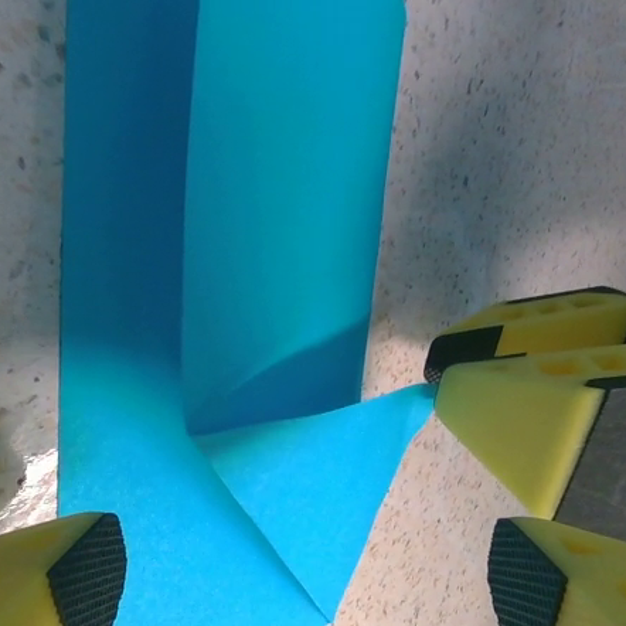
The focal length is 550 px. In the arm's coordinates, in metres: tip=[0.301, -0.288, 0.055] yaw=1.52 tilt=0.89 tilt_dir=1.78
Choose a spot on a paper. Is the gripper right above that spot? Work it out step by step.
Paper: at (221, 211)
Going straight down, the gripper lands at: (154, 461)
Error right in the image: about 0.020 m
Error up in the image: about 0.053 m
Image right, in the arm's axes = (cos(yaw), sin(yaw)) = (cos(1.52), sin(1.52)) = (0.051, 0.999)
Image up, in the arm's axes = (-sin(yaw), cos(yaw)) = (-0.999, 0.051)
Move = error right * image right + error up * image up = 0.020 * (0.051, 0.999) + 0.053 * (-0.999, 0.051) = (-0.052, 0.023) m
Target = tip + move = (0.301, -0.288) + (-0.052, 0.023) = (0.249, -0.265) m
Distance to move = sqrt((-0.052)^2 + 0.023^2) = 0.057 m
Lined up (within 0.02 m)? 0.057 >= 0.02, so no
